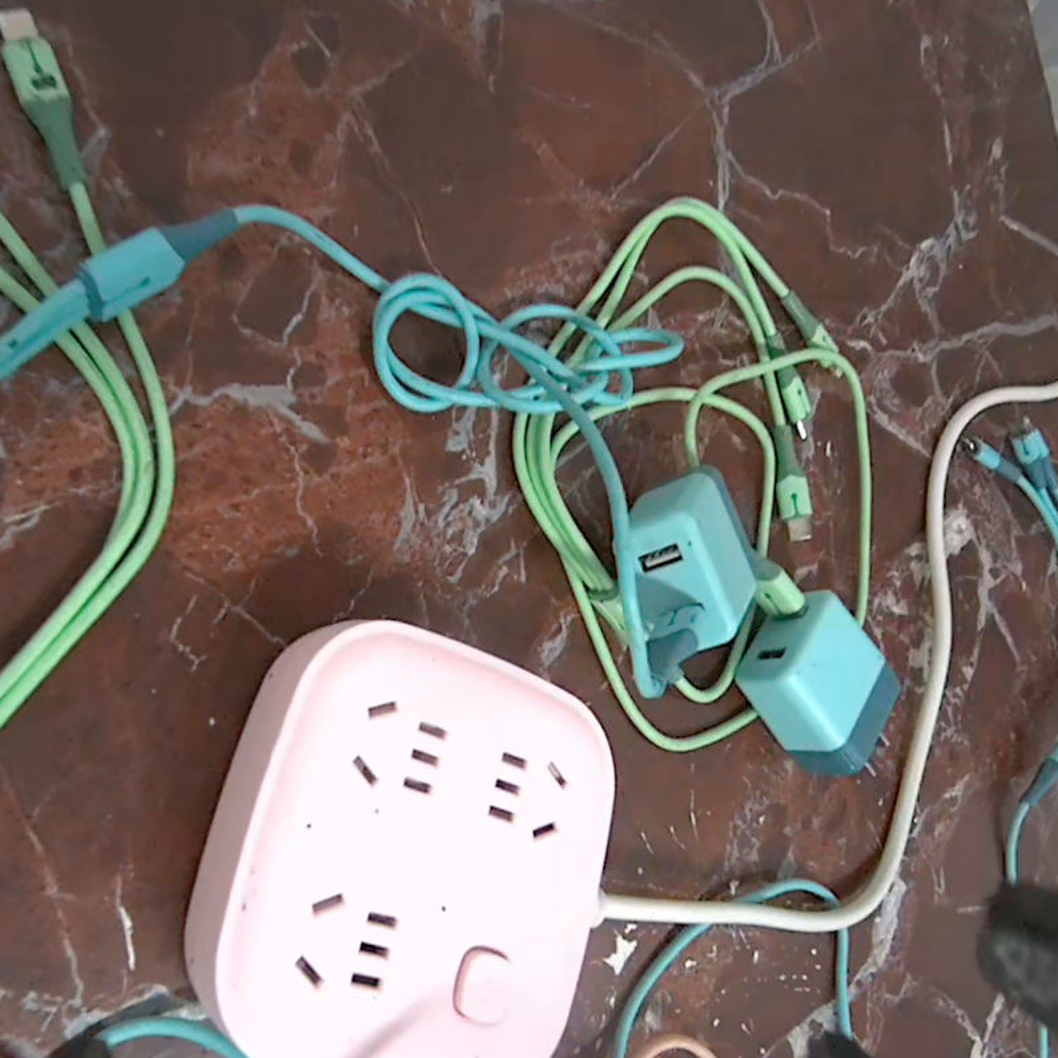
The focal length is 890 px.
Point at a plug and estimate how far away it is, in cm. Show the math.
Pixel: (815, 674)
Opposite edges: (768, 728), (878, 649)
Size in the image = √((878 − 768)² + (728 − 649)²) = 135 px
Real size ≈ 4.5 cm
Depth = focal length × real size / size in the image = 890 × 4.5 / 135 = 29.7 cm
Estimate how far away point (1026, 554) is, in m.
0.416
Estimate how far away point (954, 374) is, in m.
0.398
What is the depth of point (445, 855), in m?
0.214
